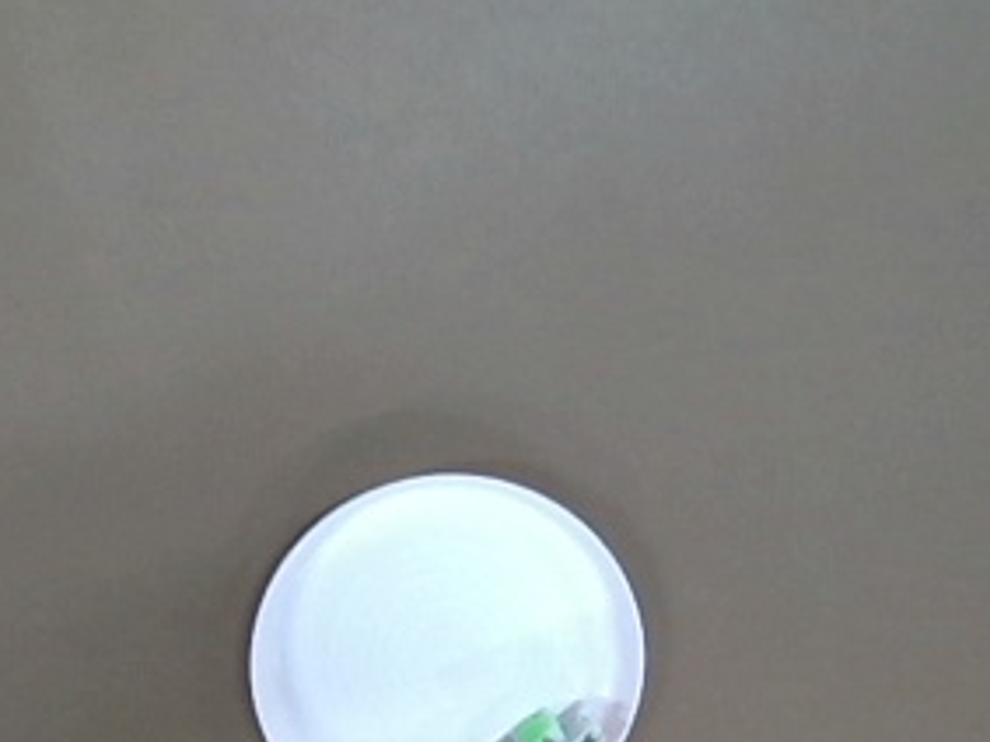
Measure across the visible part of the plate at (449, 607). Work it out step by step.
Physical size ≈ 18.3 cm
Edge pixels: (253, 661), (641, 661)
Size in pixels = 641 - 253 = 388 px
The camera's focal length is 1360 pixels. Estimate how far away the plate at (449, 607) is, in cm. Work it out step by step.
Distance = focal length × physical size / size in pixels = 1360 × 18.3 / 388 = 64.1 cm
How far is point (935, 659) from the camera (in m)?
0.66
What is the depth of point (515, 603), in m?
0.64
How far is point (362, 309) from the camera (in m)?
0.61
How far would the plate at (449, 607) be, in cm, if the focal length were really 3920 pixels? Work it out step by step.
Distance = focal length × physical size / size in pixels = 3920 × 18.3 / 388 = 184.9 cm
